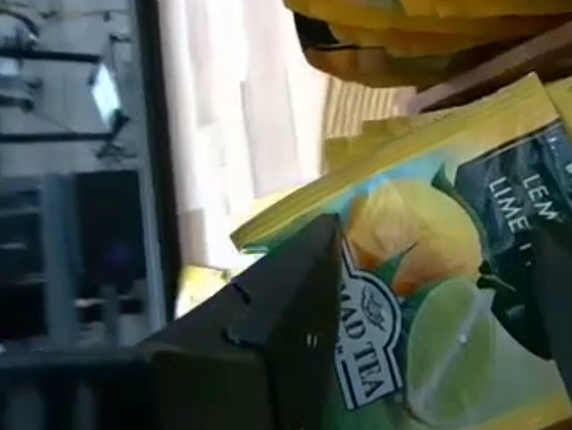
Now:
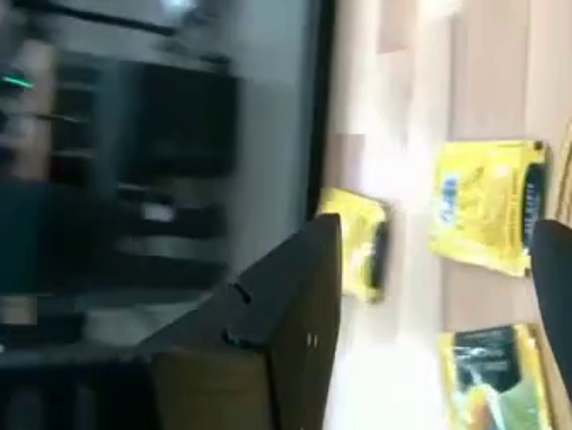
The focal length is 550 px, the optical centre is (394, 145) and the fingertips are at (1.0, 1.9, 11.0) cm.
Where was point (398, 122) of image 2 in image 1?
[221, 191]
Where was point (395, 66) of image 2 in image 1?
[211, 138]
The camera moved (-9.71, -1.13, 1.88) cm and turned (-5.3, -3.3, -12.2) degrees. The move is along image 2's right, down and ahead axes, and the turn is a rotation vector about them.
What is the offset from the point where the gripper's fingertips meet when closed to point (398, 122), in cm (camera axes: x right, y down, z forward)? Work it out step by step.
In image 1: (221, 191)
Lens distortion: small
Corrected for the turn = (221, 191) rotated by (5.3, 3.3, 12.2) degrees = (255, 106)
Parallax in x = 255 - 398 = -143 px
Pixels from centre = 255 - 394 = -139 px
Depth = (focal length * move right - pixels from centre * move ahead) / parallax = (550 * (-9.71) - (-139) * 1.88) / (-143) = (-5340.5 - (-261.32)) / (-143) = -5079.18 / (-143) = 35.5 cm
Right of the camera = (x - centre x) * depth / focal length = (398 - 394) * 35.5 / 550 = 0.3 cm
Down from the camera = (y - centre y) * depth / focal length = (122 - 145) * 35.5 / 550 = -1.5 cm
From the fingertips = (right, down, depth) - fingertips = (0.3, -1.5, 35.5) - (1.0, 1.9, 11.0) = (-0.7, -3.4, 24.5) cm
If I closed now, would that point be between the fingertips? no
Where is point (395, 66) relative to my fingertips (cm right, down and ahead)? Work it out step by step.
In image 1: (211, 138)
Lens distortion: small
Corrected for the turn = (211, 138) rotated by (5.3, 3.3, 12.2) degrees = (255, 53)
Parallax in x = 255 - 395 = -140 px
Pixels from centre = 255 - 394 = -139 px
Depth = (focal length * move right - pixels from centre * move ahead) / parallax = (550 * (-9.71) - (-139) * 1.88) / (-140) = (-5340.5 - (-261.32)) / (-140) = -5079.18 / (-140) = 36.3 cm
Right of the camera = (x - centre x) * depth / focal length = (395 - 394) * 36.3 / 550 = 0.1 cm
Down from the camera = (y - centre y) * depth / focal length = (66 - 145) * 36.3 / 550 = -5.2 cm
From the fingertips = (right, down, depth) - fingertips = (0.1, -5.2, 36.3) - (1.0, 1.9, 11.0) = (-0.9, -7.1, 25.3) cm
If I closed now, would that point be between the fingertips? no
